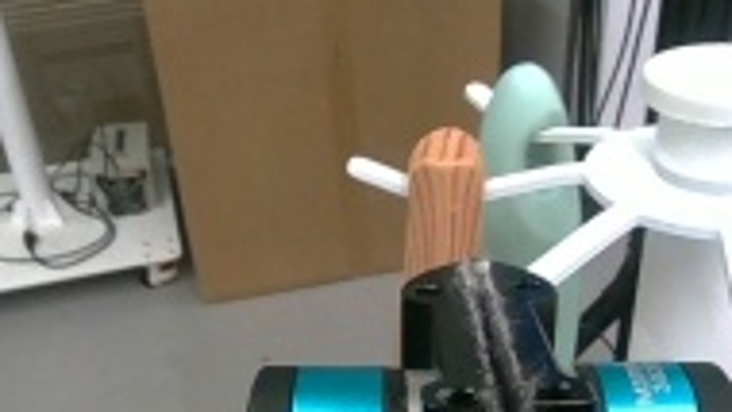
Along the viewing direction, how far away is the spot at pixel column 102, row 290?
Around 2.01 m

what is distance between the spot at pixel column 225, row 317 and the spot at pixel column 236, row 317
Around 0.03 m

If I'm looking through this camera, how far away is the spot at pixel column 225, row 317?
Around 1.89 m

Find the distance between the spot at pixel column 163, row 271 and the camera.
Around 2.01 m

Please report the distance between the lens and the spot at pixel column 36, row 59.
Around 2.30 m

Depth to the spot at pixel column 78, row 86, please.
Around 2.36 m

For this image, determine the depth of the spot at pixel column 236, row 317.
Around 1.89 m

Camera-to-spot at pixel column 152, row 225 range?
Around 2.12 m

